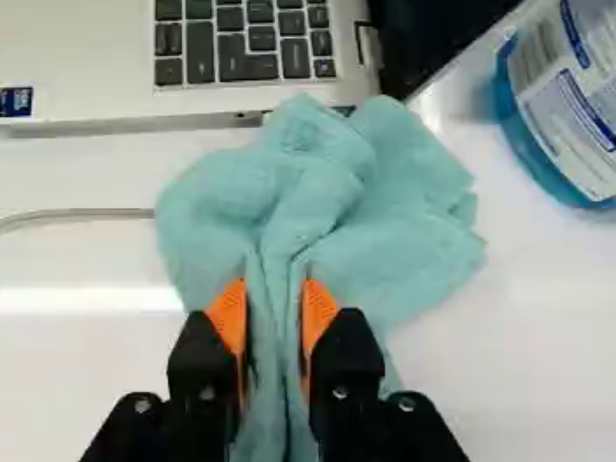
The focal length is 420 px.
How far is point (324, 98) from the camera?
0.233 metres

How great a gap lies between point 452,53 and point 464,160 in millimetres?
68

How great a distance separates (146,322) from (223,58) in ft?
0.494

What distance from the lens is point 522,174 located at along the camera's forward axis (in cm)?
25.2

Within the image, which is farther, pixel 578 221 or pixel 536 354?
pixel 578 221

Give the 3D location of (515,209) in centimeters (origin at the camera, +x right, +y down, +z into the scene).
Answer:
(11.5, -1.2, 24.6)

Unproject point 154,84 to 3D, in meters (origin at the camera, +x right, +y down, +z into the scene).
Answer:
(-0.085, -0.081, 0.224)

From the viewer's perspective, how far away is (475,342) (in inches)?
8.78

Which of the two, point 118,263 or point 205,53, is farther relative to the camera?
point 205,53

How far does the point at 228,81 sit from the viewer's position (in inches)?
9.05

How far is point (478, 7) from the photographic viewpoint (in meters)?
0.187

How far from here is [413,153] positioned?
0.710 feet

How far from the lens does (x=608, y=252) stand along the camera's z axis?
0.807ft

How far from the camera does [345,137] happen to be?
0.206 metres

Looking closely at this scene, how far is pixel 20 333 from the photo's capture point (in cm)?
19.6

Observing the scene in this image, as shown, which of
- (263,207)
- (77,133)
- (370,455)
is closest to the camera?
(370,455)

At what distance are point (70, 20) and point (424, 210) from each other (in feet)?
0.737

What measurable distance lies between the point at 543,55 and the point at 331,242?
5.46 inches

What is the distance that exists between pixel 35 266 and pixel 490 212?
247 mm

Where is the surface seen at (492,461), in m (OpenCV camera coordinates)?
(0.088, 0.110, 0.209)

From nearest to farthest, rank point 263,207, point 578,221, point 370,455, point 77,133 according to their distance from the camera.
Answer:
1. point 370,455
2. point 263,207
3. point 77,133
4. point 578,221

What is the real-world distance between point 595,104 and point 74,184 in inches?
10.10

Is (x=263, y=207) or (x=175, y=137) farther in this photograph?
(x=175, y=137)
